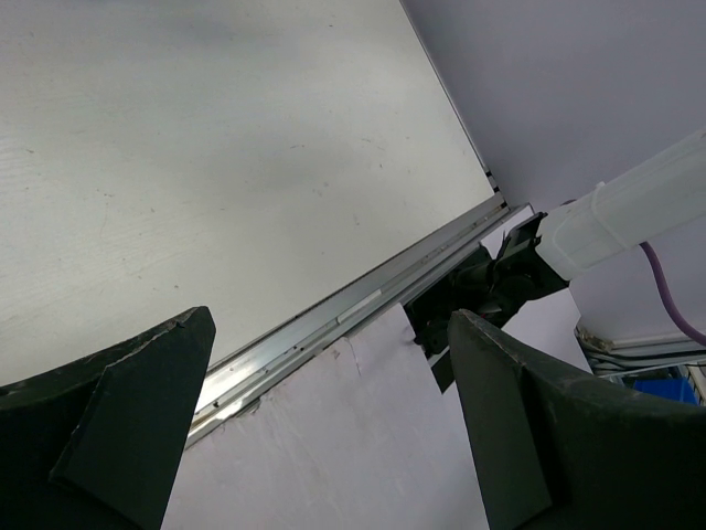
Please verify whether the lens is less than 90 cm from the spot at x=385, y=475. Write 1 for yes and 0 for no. 1
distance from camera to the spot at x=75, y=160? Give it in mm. 324 mm
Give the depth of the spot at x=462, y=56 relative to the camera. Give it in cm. 71.2 cm
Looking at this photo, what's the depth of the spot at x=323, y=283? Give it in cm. 43.9 cm
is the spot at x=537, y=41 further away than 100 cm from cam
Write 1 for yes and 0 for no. 0
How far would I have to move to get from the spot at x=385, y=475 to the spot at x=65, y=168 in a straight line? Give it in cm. 38.6 cm
